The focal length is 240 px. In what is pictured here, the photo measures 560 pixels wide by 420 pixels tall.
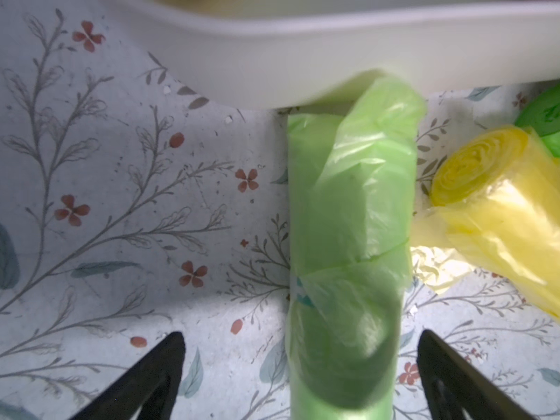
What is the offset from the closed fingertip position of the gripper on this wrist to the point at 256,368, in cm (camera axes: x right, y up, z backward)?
(-2.1, -3.3, -4.0)

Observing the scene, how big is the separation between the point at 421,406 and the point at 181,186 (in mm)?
196

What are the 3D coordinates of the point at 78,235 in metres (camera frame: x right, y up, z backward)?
(-0.096, -0.011, -0.121)

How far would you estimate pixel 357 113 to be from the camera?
0.083 metres

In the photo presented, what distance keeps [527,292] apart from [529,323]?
0.199 feet

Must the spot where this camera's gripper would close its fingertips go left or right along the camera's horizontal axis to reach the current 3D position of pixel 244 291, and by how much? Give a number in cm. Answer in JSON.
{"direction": "left", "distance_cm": 2.7}

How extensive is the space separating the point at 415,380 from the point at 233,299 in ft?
0.419

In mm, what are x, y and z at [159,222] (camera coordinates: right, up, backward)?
(-60, -6, -124)

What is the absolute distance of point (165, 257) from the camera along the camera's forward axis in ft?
0.412

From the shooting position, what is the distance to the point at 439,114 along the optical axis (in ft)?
0.435

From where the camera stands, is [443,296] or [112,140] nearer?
[112,140]

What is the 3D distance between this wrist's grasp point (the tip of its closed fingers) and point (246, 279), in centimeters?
4.6

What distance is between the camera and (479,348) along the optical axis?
0.148 meters

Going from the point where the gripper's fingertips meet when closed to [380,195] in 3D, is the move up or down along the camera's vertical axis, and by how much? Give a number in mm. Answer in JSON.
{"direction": "up", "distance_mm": 55}

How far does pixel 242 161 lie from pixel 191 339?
93mm

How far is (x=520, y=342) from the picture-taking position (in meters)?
0.151

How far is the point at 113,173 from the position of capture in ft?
0.395

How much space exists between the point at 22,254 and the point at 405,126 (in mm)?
178

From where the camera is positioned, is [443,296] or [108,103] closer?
[108,103]

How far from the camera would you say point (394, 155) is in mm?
85

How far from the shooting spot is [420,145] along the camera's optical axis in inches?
5.23

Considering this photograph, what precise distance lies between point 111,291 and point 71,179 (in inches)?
2.12

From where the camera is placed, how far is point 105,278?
0.406ft

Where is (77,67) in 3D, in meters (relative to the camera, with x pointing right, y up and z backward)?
(-0.092, 0.061, -0.116)
